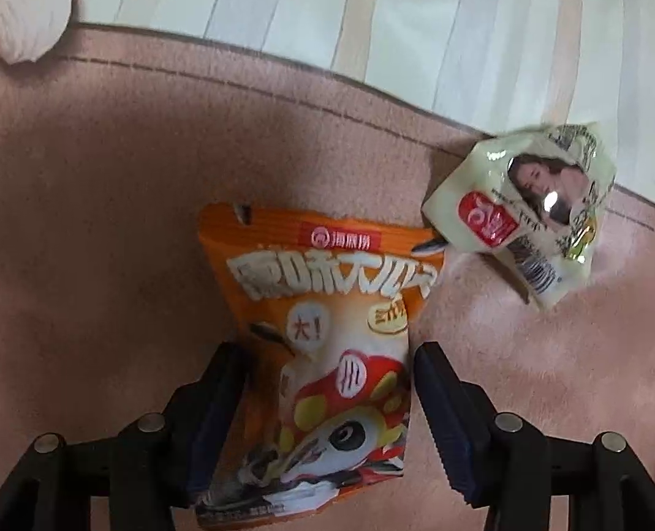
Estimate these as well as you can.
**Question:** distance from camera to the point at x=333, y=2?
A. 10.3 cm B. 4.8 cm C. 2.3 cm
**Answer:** A. 10.3 cm

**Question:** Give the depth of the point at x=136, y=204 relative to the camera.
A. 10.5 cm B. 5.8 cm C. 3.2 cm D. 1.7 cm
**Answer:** A. 10.5 cm

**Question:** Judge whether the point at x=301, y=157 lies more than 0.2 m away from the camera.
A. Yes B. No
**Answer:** B. No

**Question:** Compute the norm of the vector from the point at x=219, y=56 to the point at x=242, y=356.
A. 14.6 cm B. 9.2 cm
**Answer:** B. 9.2 cm

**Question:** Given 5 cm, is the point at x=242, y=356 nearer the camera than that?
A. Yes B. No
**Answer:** B. No

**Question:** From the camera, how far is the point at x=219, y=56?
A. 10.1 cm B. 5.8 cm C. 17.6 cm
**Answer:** A. 10.1 cm

